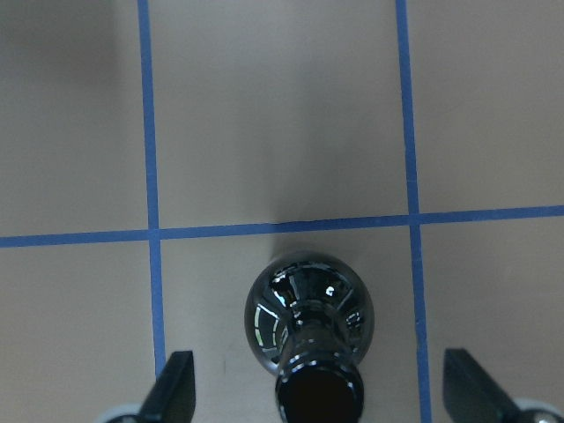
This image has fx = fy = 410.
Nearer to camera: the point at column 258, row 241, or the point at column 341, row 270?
point at column 341, row 270
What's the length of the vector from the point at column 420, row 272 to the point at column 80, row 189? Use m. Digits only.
0.324
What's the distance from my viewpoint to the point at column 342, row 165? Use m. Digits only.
0.377
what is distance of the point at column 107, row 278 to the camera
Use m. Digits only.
0.377
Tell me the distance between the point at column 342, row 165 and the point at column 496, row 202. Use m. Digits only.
0.146
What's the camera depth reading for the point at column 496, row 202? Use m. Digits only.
0.374
